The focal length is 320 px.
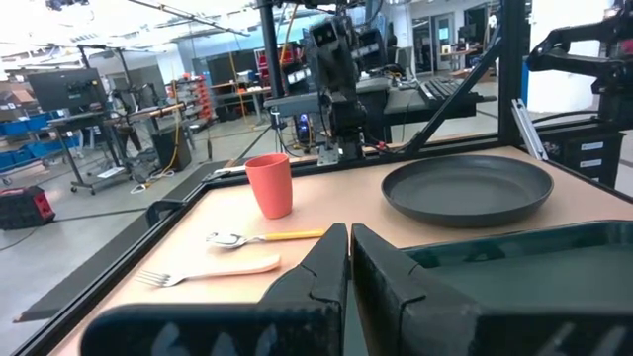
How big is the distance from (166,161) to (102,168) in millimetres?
953

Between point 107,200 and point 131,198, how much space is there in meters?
0.32

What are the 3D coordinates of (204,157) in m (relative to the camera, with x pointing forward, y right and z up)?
(4.199, -1.511, 0.314)

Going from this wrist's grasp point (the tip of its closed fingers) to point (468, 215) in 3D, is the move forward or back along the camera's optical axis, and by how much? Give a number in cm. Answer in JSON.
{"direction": "forward", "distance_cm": 31.1}

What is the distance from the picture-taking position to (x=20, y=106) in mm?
3980

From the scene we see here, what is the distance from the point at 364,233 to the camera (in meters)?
0.09

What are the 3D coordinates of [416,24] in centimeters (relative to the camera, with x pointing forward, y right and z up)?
(420.2, 128.7, 207.9)

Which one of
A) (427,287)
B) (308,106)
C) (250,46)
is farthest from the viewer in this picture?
(250,46)

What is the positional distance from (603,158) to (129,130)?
4560 mm

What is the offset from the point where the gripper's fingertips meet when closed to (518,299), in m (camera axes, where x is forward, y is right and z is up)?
(0.208, 0.189, -0.099)

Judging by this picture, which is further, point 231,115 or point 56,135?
point 231,115

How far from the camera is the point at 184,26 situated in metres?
4.49

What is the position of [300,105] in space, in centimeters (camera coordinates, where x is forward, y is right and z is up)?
(114.4, -6.9, 27.2)

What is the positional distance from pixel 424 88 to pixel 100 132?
4.02 metres

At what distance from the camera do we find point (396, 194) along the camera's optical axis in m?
0.57

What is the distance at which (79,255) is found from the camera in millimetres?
2395

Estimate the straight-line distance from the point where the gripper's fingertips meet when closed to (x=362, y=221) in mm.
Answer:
413

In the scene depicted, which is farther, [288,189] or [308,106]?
[308,106]

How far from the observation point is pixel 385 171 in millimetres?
706

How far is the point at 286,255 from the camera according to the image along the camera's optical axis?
1.495 ft

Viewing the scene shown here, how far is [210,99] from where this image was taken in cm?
479.0

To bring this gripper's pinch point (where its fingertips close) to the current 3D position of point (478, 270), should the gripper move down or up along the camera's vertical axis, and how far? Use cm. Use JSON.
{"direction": "down", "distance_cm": 8.3}

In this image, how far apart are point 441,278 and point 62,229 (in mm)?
3611

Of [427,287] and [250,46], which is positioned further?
[250,46]

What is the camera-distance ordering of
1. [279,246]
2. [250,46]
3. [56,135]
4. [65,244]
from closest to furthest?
[279,246]
[65,244]
[56,135]
[250,46]

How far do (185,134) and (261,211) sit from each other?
4.20 metres

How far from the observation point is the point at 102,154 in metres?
4.36
